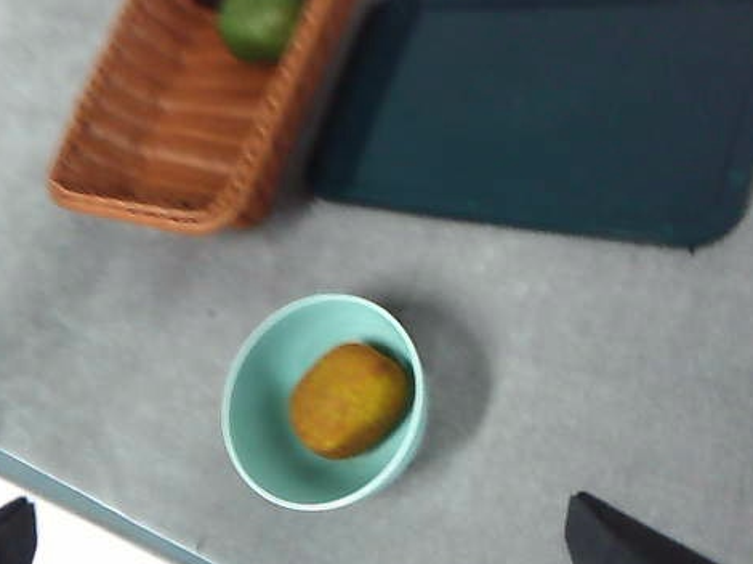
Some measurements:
Sideways distance, fingertips to the dark green tray seen at (x=603, y=112), in inches? No need to be exact. Digits only. Positive means right. 7
For alignment with the fruit seen at (x=350, y=398), would you move the gripper left or right? right
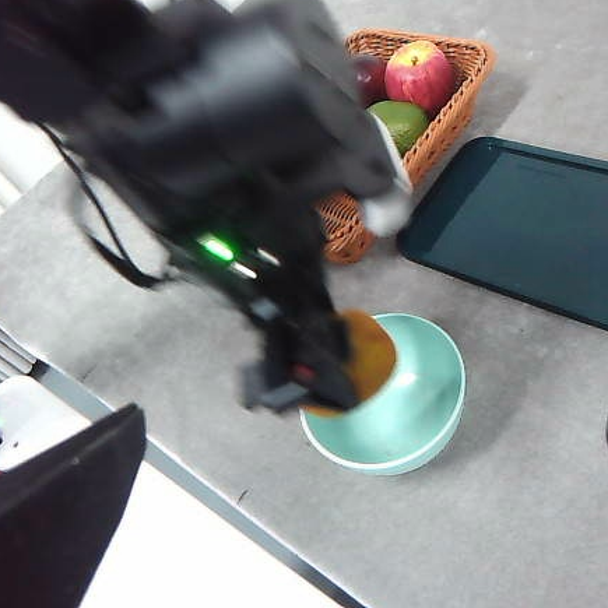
For alignment with the mint-green bowl seen at (x=390, y=433), would you move the gripper left or right? right
